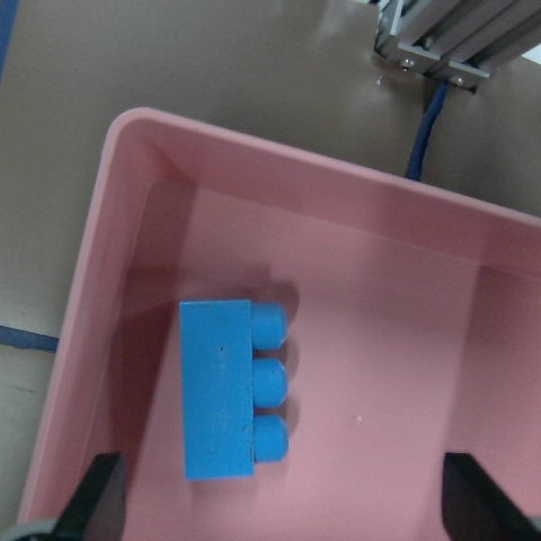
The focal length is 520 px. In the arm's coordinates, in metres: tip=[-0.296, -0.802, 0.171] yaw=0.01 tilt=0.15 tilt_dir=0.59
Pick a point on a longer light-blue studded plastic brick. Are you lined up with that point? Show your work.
Longer light-blue studded plastic brick: at (227, 382)
Where the gripper would land: (240, 373)
Offset right in the image ≈ -0.008 m
Offset up in the image ≈ -0.005 m
Image right, in the arm's axes = (cos(yaw), sin(yaw)) = (cos(0.01), sin(0.01)) = (1.000, 0.010)
Image up, in the arm's axes = (-sin(yaw), cos(yaw)) = (-0.010, 1.000)
Move = offset right × image right + offset up × image up = -0.008 × (1.000, 0.010) + (-0.005) × (-0.010, 1.000) = (-0.008, -0.005) m
Target = tip + move = (-0.296, -0.802) + (-0.008, -0.005) = (-0.304, -0.807) m
Distance to move = √((-0.008)² + (-0.005)²) = 0.009 m
Lined up (within 0.02 m)? 0.009 < 0.02, so yes
